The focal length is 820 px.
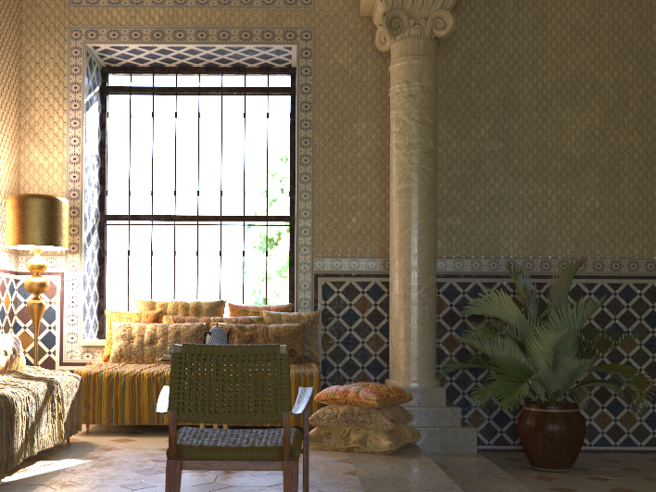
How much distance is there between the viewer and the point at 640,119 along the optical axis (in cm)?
1117

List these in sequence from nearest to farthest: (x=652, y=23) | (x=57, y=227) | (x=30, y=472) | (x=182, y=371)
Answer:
(x=182, y=371)
(x=30, y=472)
(x=57, y=227)
(x=652, y=23)

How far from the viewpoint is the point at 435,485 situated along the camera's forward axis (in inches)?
260

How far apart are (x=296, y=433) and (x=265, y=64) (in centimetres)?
794

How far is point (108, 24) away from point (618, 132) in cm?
688

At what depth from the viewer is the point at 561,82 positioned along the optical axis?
36.6 feet

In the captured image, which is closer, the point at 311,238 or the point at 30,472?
the point at 30,472

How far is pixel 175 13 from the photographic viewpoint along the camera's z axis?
11002 millimetres

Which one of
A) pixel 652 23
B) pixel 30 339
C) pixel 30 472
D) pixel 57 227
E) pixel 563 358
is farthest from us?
pixel 652 23

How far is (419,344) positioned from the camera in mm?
9839

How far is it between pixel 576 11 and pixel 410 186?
352 centimetres

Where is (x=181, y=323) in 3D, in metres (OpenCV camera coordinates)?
(-1.82, 0.96, 10.05)

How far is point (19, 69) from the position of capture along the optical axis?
10822mm

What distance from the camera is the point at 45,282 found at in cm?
978

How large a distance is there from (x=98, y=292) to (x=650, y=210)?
760 cm

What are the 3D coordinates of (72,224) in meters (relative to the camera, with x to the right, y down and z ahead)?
(-3.37, -0.28, 10.70)

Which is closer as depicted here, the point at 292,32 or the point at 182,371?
the point at 182,371

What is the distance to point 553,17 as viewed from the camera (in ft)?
36.9

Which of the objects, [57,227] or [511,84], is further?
[511,84]

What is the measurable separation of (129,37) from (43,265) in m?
3.31

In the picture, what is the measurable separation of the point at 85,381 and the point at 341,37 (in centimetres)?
554

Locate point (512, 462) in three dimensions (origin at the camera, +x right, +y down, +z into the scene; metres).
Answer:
(2.22, 2.61, 9.87)

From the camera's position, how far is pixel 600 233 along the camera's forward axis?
36.1ft
